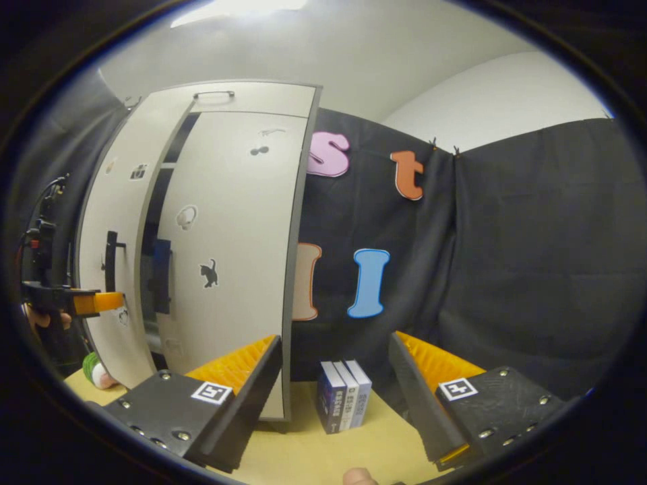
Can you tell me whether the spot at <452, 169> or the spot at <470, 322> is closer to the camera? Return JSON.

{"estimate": "spot at <470, 322>"}

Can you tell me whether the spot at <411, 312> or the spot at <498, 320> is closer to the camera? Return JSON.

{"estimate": "spot at <498, 320>"}

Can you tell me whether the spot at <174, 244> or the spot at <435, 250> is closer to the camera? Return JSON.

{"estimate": "spot at <174, 244>"}

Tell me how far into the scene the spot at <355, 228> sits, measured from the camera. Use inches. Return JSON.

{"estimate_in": 30.7}

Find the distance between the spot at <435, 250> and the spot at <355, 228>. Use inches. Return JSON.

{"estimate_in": 14.1}

